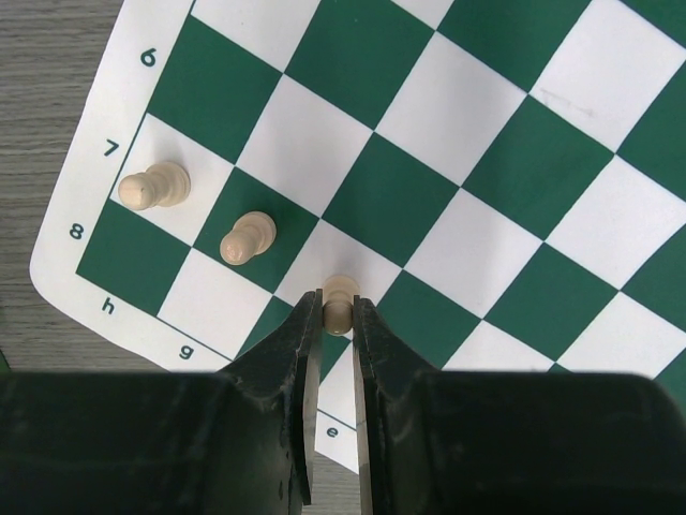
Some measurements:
The spot at (477, 105) is less than 0.3 m from camera, true? Write 1 for yes and 0 for no.
1
The spot at (209, 69) is less than 0.08 m from camera, true? Write 1 for yes and 0 for no.
0
The spot at (344, 224) is less than 0.07 m from camera, true? Write 1 for yes and 0 for no.
0
The spot at (294, 447) is less than 0.1 m from camera, true? Write 1 for yes and 0 for no.
1
The spot at (311, 426) is less than 0.18 m from camera, true? Write 1 for yes and 0 for no.
1
The spot at (584, 321) is less than 0.1 m from camera, true? Write 1 for yes and 0 for no.
0
What distance is there between the spot at (209, 69) and the spot at (344, 224) (metres)?
Approximately 0.071 m.
